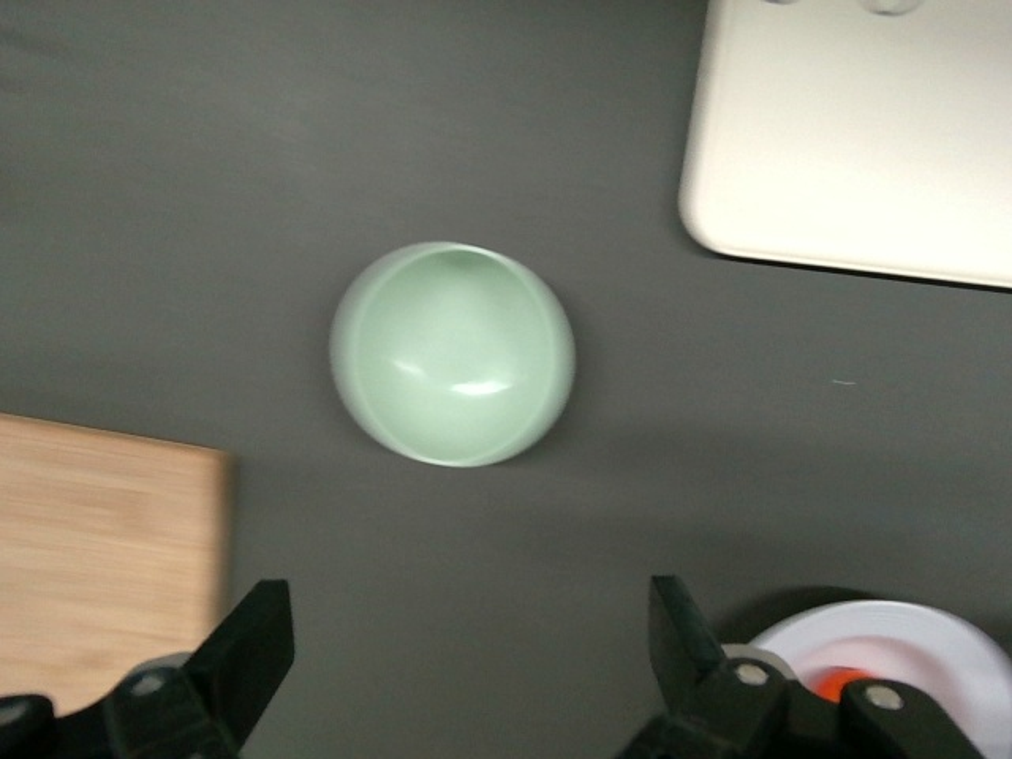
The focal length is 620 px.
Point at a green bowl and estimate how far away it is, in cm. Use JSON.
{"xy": [454, 356], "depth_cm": 41.9}
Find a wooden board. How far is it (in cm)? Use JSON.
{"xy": [111, 517], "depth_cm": 44.1}
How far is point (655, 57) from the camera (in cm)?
38.7
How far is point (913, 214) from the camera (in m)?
0.394
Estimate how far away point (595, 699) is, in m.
0.469
